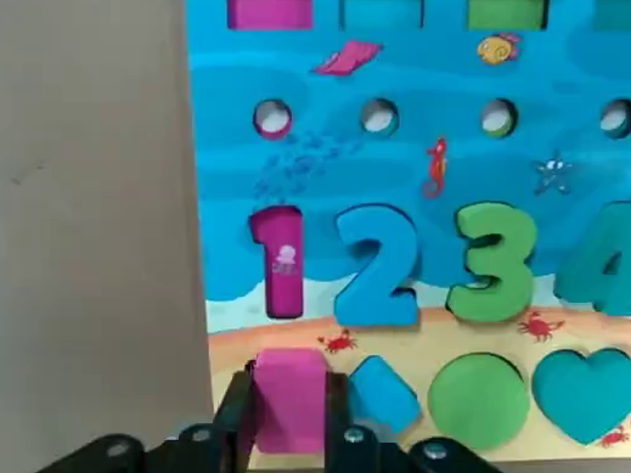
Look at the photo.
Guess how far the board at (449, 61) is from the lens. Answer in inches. 5.7 inches
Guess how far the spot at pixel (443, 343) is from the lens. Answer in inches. 6.5 inches
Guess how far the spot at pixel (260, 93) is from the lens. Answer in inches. 5.8 inches
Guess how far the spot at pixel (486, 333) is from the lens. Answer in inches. 6.5 inches
